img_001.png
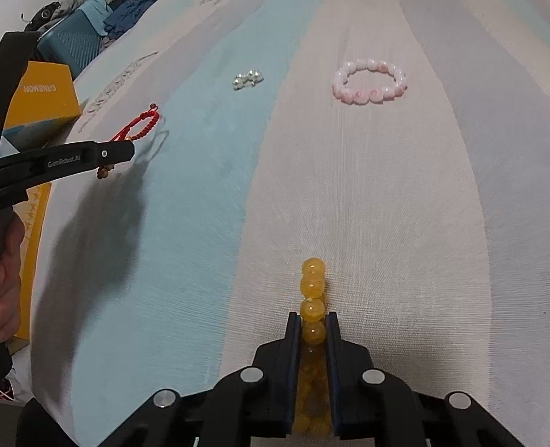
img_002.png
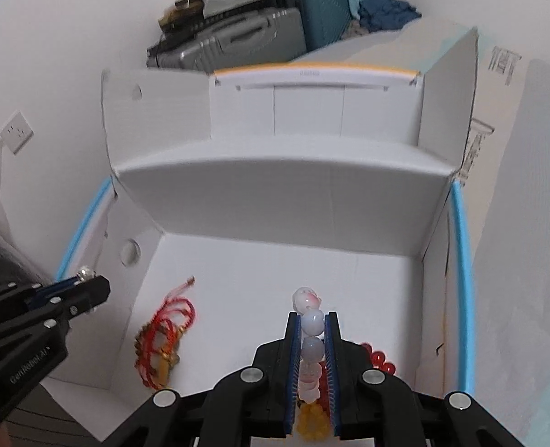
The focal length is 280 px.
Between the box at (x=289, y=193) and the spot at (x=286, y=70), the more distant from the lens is the spot at (x=286, y=70).
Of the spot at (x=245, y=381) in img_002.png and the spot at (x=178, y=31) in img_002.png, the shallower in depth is the spot at (x=245, y=381) in img_002.png.
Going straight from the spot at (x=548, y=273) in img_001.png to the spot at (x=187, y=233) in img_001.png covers 24.0 centimetres.
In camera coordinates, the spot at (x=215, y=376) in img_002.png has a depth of 23.7 centimetres.
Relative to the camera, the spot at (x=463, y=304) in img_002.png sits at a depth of 12.1 centimetres.
